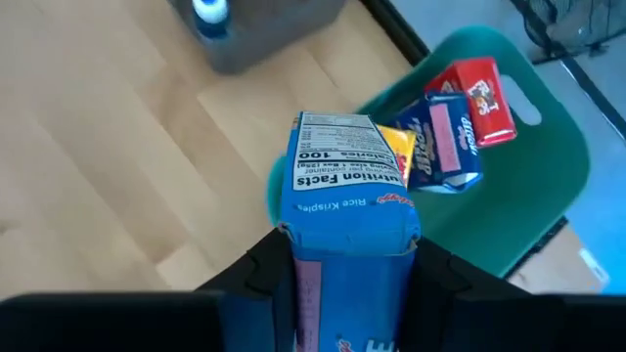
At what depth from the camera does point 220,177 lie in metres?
0.351

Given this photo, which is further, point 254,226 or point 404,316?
point 254,226

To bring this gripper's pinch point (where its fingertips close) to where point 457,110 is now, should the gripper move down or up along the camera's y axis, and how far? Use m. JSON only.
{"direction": "up", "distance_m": 0.070}

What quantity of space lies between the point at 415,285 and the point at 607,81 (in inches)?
78.96

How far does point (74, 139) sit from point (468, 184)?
1.264 feet

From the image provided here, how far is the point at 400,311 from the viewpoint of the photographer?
0.262 feet

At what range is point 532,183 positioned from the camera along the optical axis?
318 millimetres

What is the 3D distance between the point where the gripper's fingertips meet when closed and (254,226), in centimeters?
25.4

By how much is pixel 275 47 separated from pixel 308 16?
5.1 centimetres

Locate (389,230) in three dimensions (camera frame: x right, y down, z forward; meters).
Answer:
(0.018, 0.013, 0.073)

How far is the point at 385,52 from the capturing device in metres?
0.403

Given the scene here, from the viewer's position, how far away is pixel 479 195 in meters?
0.374

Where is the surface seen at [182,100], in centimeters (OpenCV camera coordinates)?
(-14.4, -8.3, 35.5)

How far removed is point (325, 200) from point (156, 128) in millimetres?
322

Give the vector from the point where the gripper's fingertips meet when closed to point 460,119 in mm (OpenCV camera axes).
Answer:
(110, -63, 148)

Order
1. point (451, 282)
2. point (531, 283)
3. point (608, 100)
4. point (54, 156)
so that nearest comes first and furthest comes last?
point (451, 282)
point (54, 156)
point (531, 283)
point (608, 100)

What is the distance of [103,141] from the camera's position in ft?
1.102

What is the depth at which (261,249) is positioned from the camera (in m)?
0.077

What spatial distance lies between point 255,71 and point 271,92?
0.031 metres

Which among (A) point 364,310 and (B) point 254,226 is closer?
(A) point 364,310

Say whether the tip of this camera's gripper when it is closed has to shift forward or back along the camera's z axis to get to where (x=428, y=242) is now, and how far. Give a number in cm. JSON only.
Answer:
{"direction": "back", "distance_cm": 2.7}

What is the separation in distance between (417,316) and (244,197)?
0.972ft

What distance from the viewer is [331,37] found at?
39.3cm

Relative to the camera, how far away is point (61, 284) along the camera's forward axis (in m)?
0.313

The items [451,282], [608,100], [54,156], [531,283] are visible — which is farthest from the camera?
[608,100]

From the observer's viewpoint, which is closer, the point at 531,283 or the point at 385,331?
the point at 385,331

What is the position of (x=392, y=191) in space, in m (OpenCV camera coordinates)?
(0.021, 0.004, 0.082)
